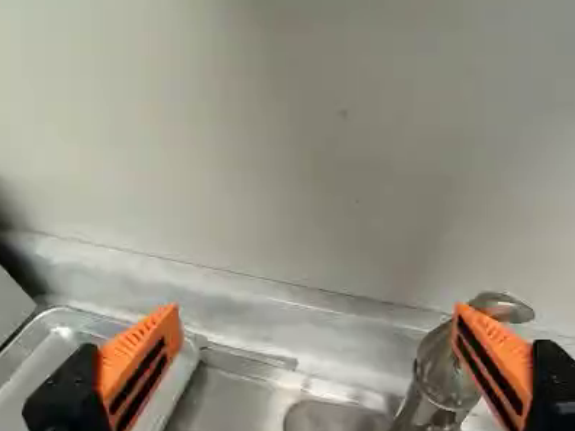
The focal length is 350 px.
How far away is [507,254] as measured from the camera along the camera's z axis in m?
0.28

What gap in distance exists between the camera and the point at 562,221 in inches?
9.53

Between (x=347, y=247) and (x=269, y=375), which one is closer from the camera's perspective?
(x=347, y=247)

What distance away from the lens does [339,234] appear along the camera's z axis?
1.043 feet

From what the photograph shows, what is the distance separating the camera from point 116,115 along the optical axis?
1.011ft

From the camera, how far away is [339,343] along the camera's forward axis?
383 mm

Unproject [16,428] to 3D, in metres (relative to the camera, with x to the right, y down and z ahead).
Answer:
(-0.293, 0.232, 0.379)

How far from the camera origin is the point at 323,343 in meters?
0.39

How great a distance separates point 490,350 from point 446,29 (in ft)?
0.57

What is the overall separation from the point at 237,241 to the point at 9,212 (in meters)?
0.32

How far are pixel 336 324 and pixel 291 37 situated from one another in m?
0.28

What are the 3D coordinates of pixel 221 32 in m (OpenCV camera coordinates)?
(-0.042, -0.119, 0.237)

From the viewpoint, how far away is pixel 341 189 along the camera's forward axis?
0.28 meters

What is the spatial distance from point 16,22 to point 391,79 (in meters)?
0.28

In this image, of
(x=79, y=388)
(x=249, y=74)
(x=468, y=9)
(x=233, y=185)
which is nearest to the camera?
(x=79, y=388)

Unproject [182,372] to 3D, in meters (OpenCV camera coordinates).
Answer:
(-0.121, 0.183, 0.401)

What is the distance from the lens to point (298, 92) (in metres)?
0.25

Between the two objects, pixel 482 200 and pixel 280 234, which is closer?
pixel 482 200

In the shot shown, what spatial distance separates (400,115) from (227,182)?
160mm

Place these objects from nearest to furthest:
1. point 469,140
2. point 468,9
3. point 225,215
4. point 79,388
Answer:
point 79,388 → point 468,9 → point 469,140 → point 225,215

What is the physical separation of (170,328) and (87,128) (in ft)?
0.78

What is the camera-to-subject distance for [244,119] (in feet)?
0.90

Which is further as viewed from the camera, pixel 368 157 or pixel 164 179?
pixel 164 179
